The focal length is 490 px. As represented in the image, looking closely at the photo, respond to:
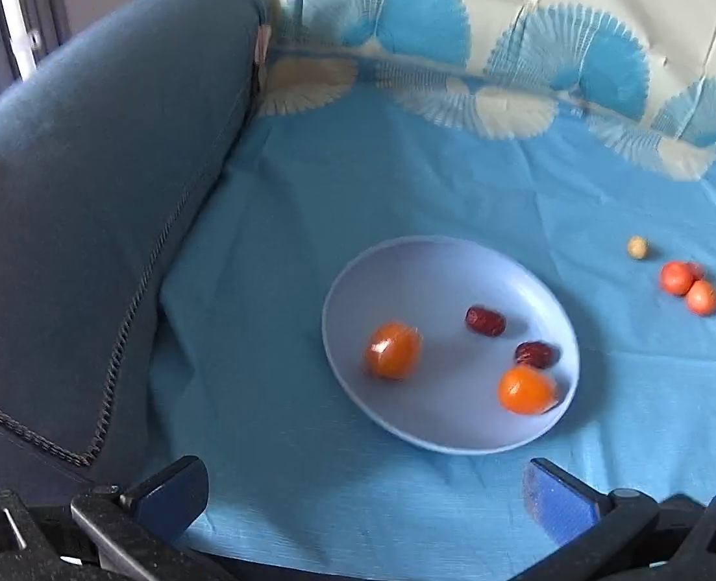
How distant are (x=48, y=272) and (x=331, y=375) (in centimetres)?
20.0

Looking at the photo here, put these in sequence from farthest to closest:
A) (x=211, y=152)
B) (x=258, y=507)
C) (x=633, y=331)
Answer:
(x=211, y=152)
(x=633, y=331)
(x=258, y=507)

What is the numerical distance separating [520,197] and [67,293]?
17.65 inches

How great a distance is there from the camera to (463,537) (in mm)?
270

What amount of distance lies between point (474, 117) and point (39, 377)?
1.933ft

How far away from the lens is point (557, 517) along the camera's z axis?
0.10m

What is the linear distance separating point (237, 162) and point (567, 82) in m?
0.48

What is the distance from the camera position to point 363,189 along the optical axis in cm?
48.9

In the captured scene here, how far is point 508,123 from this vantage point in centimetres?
61.5

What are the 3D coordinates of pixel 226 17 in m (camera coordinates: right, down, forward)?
(-0.158, -0.336, 0.508)

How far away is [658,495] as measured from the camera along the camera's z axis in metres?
0.29

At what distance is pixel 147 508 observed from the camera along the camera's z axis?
0.301 feet

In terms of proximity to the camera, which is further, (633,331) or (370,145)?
(370,145)

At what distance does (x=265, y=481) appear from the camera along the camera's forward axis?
0.905 feet

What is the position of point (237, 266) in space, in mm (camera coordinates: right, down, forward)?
(-101, -21, 402)

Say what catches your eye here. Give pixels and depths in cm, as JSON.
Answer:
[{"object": "blue-grey cushioned armrest", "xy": [91, 237], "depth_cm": 27.4}, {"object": "lavender plate", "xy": [435, 275], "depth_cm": 40.2}]

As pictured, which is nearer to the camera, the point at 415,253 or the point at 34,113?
the point at 34,113

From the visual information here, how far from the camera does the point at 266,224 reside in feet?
1.45
